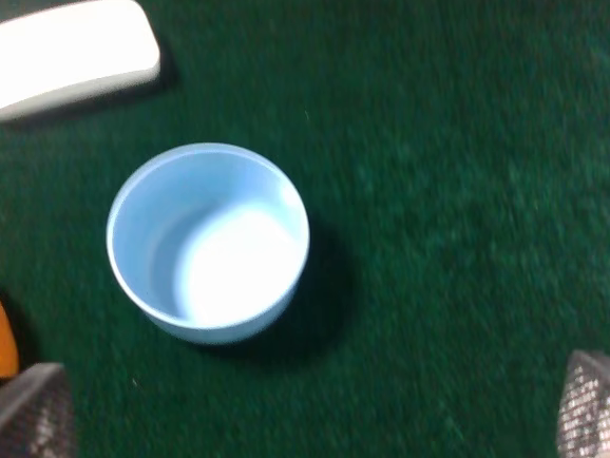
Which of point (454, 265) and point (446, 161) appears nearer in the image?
point (454, 265)

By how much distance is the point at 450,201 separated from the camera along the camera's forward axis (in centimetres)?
45.0

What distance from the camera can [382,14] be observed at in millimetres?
519

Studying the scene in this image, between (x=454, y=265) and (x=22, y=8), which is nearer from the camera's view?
(x=454, y=265)

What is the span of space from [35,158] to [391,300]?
0.26m

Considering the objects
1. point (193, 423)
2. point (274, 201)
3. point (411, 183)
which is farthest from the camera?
point (411, 183)

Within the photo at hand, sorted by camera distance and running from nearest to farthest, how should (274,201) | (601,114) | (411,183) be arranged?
(274,201) < (411,183) < (601,114)

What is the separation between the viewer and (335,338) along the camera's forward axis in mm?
402

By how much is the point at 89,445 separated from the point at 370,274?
19.9 cm

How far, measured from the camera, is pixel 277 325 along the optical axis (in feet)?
1.32

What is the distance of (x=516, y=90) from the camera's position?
496 millimetres

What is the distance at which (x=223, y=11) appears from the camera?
20.08 inches

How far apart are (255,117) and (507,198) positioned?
0.19 m

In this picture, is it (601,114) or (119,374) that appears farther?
(601,114)

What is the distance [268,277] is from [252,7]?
229 millimetres

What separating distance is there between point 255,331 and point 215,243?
7.2 centimetres

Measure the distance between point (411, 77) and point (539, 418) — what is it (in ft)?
0.85

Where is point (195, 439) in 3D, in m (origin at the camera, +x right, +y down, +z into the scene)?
(-0.063, 0.122, 0.371)

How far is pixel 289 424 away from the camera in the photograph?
1.239 feet

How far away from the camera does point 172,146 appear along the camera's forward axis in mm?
455

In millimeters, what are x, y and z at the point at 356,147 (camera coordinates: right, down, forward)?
(37, -59, 464)

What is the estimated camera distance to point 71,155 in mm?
446

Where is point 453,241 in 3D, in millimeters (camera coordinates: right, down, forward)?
(100, 8, 437)
